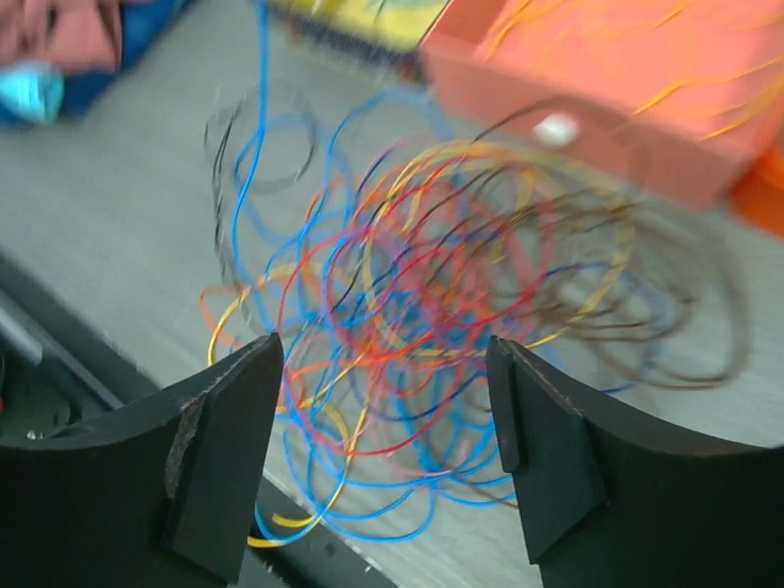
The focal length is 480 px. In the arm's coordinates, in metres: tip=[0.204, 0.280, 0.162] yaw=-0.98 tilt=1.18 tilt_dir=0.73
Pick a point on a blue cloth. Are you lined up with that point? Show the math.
Blue cloth: at (145, 18)
Going straight down, the gripper lands at: (465, 390)
Gap right in the picture ~ -0.265 m
Gap up in the picture ~ 0.325 m
Picture right, in the arm's axes = (cos(yaw), sin(yaw)) = (cos(-0.98), sin(-0.98)) = (0.557, -0.830)
Picture up, in the arm's axes = (-sin(yaw), cos(yaw)) = (0.830, 0.557)
Move = gap right * picture right + gap up * picture up = -0.265 * (0.557, -0.830) + 0.325 * (0.830, 0.557) = (0.122, 0.401) m
Target = tip + move = (0.204, 0.280) + (0.122, 0.401) = (0.326, 0.681) m
Distance to move = sqrt(0.122**2 + 0.401**2) = 0.419 m
Lined up (within 0.02 m)? 0.419 >= 0.02, so no
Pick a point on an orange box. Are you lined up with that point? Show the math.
Orange box: at (690, 72)
Going straight down, the gripper lands at: (465, 390)
Gap right in the picture ~ 0.147 m
Gap up in the picture ~ 0.188 m
Picture right, in the arm's axes = (cos(yaw), sin(yaw)) = (cos(-0.98), sin(-0.98)) = (0.557, -0.830)
Picture up, in the arm's axes = (-sin(yaw), cos(yaw)) = (0.830, 0.557)
Move = gap right * picture right + gap up * picture up = 0.147 * (0.557, -0.830) + 0.188 * (0.830, 0.557) = (0.238, -0.017) m
Target = tip + move = (0.204, 0.280) + (0.238, -0.017) = (0.442, 0.263) m
Distance to move = sqrt(0.238**2 + (-0.017)**2) = 0.239 m
Lined up (within 0.02 m)? 0.239 >= 0.02, so no
